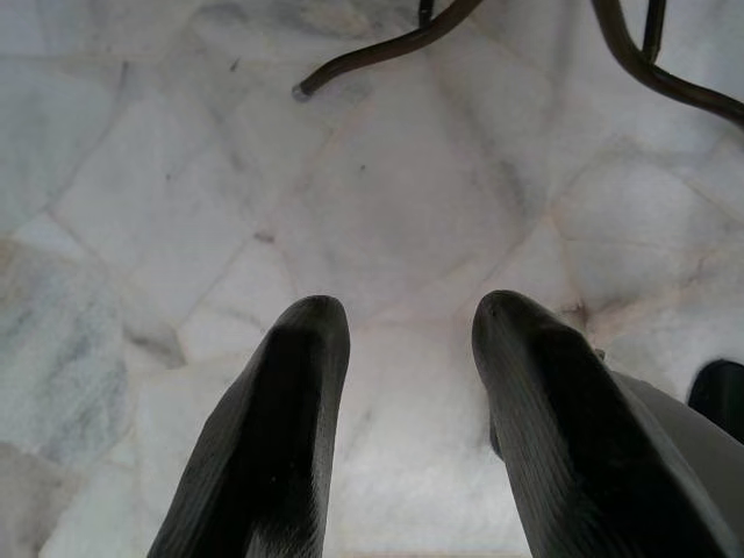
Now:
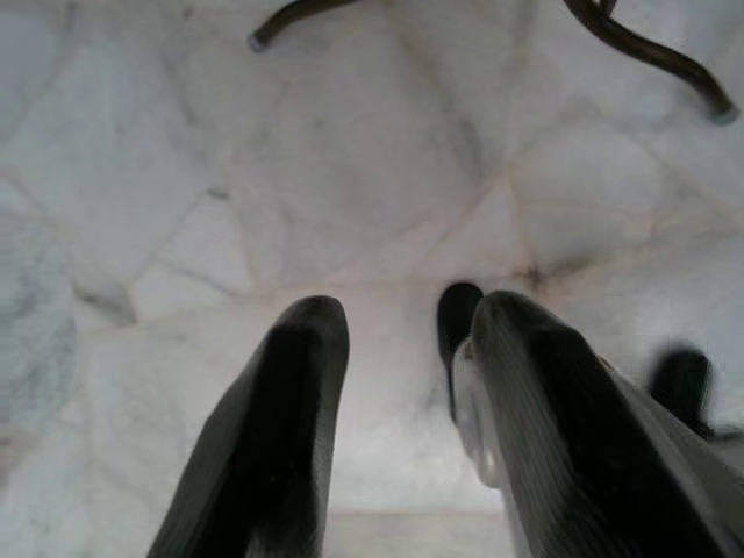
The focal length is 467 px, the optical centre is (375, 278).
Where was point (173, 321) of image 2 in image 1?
[222, 362]
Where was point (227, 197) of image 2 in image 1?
[273, 240]
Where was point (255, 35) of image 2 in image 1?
[300, 86]
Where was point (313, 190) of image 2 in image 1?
[358, 232]
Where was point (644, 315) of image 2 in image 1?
[696, 351]
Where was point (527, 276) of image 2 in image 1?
[574, 312]
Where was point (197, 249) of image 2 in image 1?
[244, 291]
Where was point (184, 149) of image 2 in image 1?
[231, 195]
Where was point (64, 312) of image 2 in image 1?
[115, 354]
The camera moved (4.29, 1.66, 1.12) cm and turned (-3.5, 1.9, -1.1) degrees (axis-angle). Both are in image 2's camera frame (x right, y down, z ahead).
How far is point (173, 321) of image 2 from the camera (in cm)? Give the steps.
In image 1: (222, 362)
Lens distortion: small
Without the rotation = (222, 362) rotated by (3.5, -1.9, 1.1) degrees = (205, 331)
Parallax in x = 205 - 173 = 32 px
Pixels from centre = 205 - 375 = -170 px
Depth = (focal length * move right - pixels from centre * move ahead) / parallax = (467 * 4.29 - (-170) * 1.12) / 32 = (2003.43 - (-190.4)) / 32 = 2193.83 / 32 = 68.6 cm
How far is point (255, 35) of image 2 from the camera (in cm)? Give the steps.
In image 1: (300, 86)
Lens distortion: small
Without the rotation = (300, 86) rotated by (3.5, -1.9, 1.1) degrees = (286, 49)
Parallax in x = 286 - 255 = 31 px
Pixels from centre = 286 - 375 = -89 px
Depth = (focal length * move right - pixels from centre * move ahead) / parallax = (467 * 4.29 - (-89) * 1.12) / 31 = (2003.43 - (-99.68)) / 31 = 2103.11 / 31 = 67.8 cm
